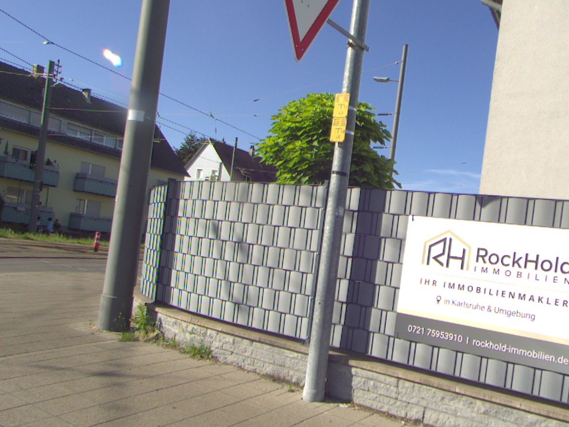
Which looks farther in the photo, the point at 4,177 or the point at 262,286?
the point at 4,177

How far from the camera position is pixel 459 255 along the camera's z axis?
391cm

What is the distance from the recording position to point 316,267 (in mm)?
4704

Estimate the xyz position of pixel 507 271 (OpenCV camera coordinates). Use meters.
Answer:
(1.70, 0.42, 3.67)

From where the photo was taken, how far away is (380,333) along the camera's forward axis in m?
4.21

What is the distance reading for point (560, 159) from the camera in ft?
25.1

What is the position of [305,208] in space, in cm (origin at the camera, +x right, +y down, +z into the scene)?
(21, -5, 485)

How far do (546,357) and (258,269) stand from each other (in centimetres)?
277

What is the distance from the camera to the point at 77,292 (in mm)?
9093

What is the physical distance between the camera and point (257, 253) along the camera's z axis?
16.8 ft

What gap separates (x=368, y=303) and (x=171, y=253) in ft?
9.21

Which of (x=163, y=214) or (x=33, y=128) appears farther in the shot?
(x=33, y=128)

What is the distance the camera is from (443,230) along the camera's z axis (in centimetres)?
399

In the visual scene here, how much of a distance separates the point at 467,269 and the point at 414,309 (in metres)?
0.55

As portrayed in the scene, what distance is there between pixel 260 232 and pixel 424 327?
1.93m

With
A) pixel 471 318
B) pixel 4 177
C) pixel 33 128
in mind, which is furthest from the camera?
pixel 33 128

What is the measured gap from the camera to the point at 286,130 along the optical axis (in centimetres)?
746

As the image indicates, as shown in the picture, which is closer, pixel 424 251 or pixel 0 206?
pixel 424 251

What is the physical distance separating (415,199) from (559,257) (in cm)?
123

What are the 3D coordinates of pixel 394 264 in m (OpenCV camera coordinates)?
(0.94, 0.41, 4.21)

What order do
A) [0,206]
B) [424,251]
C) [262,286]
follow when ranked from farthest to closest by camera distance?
[0,206] → [262,286] → [424,251]

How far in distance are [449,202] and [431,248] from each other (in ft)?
1.28

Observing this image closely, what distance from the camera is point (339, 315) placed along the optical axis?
445 centimetres
